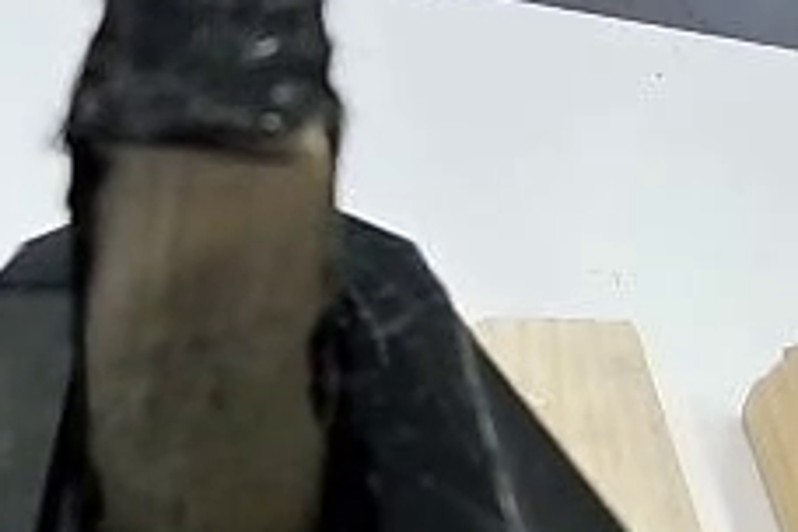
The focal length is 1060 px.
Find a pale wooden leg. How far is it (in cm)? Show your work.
Position in the image: (204, 306)
Endpoints: (85, 430), (320, 430)
Apparent size = 320 - 85 = 235 px
Actual size ≈ 1.3 cm
Depth = focal length × actual size / apparent size = 1060 × 1.3 / 235 = 5.9 cm
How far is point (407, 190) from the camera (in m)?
0.297
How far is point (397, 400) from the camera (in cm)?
6.5
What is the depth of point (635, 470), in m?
0.186
